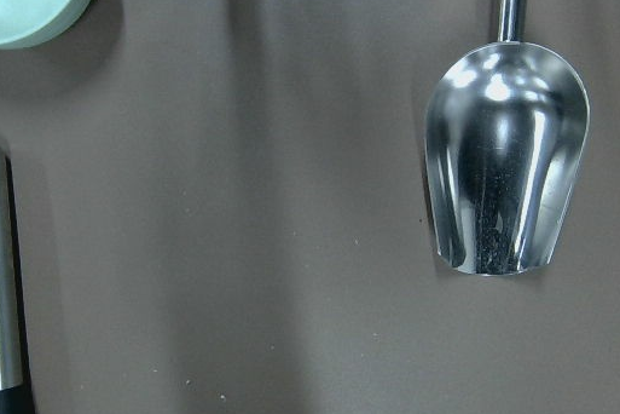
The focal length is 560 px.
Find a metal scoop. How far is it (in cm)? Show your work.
Position in the image: (508, 113)
Opposite edges: (444, 76), (588, 111)
Span in pixels = sqrt((588 - 444)^2 + (111 - 76)^2) = 148 px
Real span ≈ 8.7 cm
Depth = focal length * real span / span in pixels = 560 * 8.7 / 148 = 32.9 cm
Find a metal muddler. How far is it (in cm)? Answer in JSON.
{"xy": [9, 403], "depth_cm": 37.9}
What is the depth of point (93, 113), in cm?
40.6
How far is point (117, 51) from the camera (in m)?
0.407
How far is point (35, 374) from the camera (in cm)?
40.0
